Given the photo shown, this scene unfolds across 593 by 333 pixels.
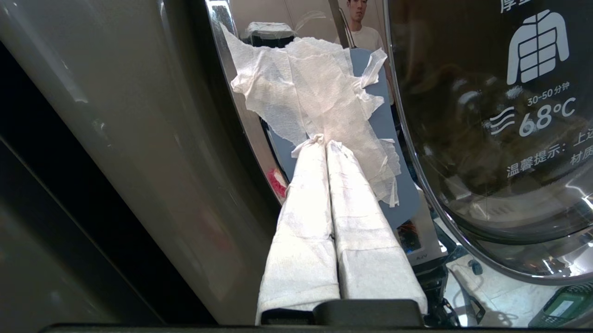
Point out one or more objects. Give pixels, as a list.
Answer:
- door glass [463,138]
- person [359,22]

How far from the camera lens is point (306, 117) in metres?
0.142
